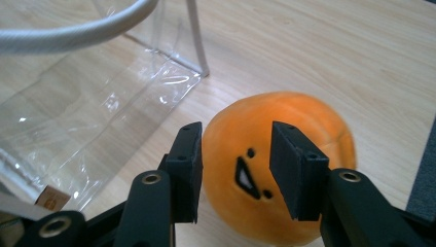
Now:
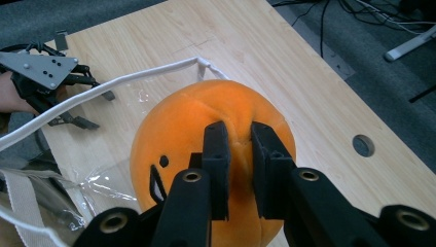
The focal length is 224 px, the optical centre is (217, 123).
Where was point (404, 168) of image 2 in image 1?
out of view
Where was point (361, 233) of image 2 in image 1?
on the gripper
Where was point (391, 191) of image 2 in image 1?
[351, 17]
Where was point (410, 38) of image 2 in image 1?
out of view
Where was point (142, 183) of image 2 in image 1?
moved
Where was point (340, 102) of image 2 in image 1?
out of view
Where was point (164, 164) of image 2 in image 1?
moved
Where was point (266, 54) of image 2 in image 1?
out of view
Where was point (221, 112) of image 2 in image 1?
moved
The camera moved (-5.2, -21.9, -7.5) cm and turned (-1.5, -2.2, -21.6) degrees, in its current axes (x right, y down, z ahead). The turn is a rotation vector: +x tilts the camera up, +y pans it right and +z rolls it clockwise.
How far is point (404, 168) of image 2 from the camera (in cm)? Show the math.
In image 1: out of view, so can't triangulate
Depth: about 45.1 cm
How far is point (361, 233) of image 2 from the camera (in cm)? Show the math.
In image 1: it moves with the camera, so can't triangulate
Depth: about 4.7 cm
